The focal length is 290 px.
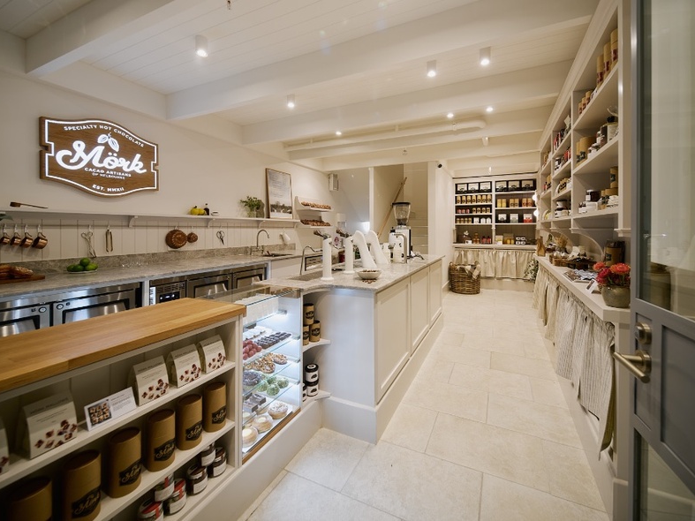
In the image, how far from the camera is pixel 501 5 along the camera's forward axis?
197 cm

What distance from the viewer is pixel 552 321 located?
3114 millimetres

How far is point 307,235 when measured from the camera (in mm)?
6310

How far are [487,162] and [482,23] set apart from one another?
4.82m

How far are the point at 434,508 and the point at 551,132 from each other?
13.8 feet

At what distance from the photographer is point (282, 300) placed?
6.49 feet

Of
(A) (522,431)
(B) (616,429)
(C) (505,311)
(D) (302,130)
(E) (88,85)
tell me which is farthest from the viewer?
(C) (505,311)

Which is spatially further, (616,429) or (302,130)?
(302,130)

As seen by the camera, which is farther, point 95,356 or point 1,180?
point 1,180

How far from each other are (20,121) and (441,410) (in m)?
4.37

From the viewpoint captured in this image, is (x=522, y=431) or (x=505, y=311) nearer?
(x=522, y=431)

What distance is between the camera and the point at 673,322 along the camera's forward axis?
2.44 feet

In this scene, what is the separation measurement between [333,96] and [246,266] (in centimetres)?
246

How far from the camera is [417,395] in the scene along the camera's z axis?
8.25ft

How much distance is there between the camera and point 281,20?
88.8 inches

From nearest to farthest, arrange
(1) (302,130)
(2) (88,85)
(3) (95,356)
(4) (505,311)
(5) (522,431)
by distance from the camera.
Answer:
(3) (95,356)
(5) (522,431)
(2) (88,85)
(1) (302,130)
(4) (505,311)

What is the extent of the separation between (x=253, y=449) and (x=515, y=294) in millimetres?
6357

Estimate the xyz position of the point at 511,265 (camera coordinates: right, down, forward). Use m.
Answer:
(3.77, 0.11, 6.60)

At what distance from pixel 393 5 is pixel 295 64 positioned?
1.07 m

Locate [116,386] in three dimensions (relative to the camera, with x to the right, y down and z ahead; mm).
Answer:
(-880, 480, 1148)

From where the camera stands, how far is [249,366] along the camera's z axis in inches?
70.3

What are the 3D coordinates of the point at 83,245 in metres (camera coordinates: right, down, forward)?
(-2.71, -0.16, 3.11)

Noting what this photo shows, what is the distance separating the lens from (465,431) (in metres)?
2.04
